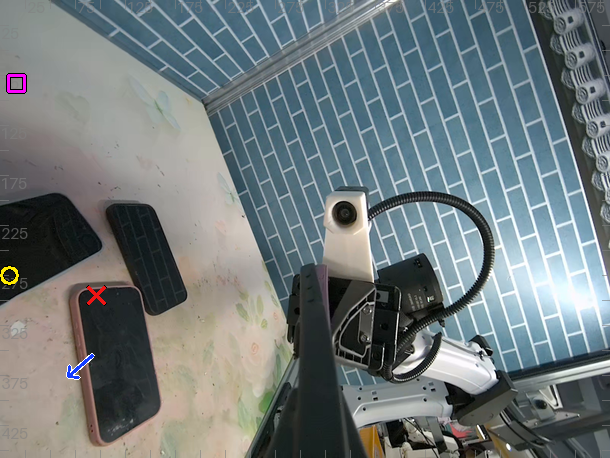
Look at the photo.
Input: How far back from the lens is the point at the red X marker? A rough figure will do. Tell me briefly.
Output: It's 29 centimetres away.
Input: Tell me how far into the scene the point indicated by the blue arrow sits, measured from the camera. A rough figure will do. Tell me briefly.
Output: It's roughly 24 centimetres from the lens.
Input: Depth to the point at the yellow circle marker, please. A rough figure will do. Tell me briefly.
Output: About 23 centimetres from the camera.
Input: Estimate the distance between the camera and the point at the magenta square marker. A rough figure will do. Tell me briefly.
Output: Roughly 32 centimetres from the viewpoint.
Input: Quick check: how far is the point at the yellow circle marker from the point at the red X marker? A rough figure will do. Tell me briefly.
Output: About 7 centimetres.
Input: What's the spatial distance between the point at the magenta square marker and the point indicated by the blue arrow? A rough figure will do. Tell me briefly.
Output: Roughly 31 centimetres in a straight line.
